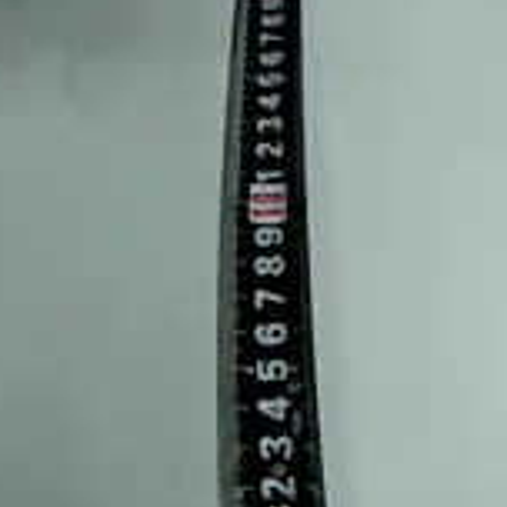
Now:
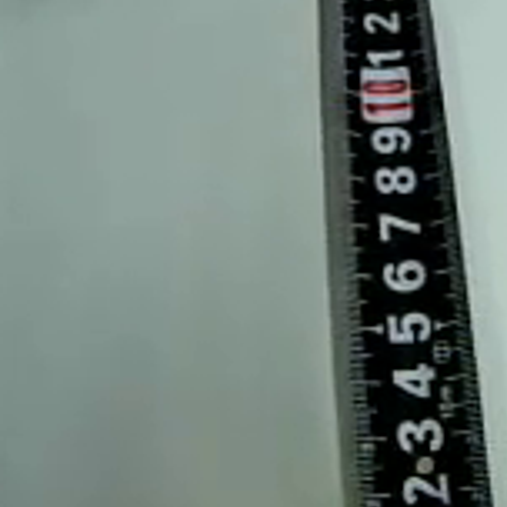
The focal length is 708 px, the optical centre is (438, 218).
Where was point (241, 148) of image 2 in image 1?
[179, 150]
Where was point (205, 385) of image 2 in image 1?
[139, 304]
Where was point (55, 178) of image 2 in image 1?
[38, 165]
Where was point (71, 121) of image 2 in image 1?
[54, 127]
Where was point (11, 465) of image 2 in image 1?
out of view
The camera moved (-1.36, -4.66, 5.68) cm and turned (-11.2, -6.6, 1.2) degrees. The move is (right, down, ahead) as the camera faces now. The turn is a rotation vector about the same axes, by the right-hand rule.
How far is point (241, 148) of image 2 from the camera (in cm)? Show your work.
In image 1: (179, 150)
Lens distortion: too large to triangulate
Depth by eye ~ 15.9 cm
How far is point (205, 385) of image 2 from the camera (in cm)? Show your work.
In image 1: (139, 304)
Lens distortion: too large to triangulate
Depth by eye ~ 14.0 cm
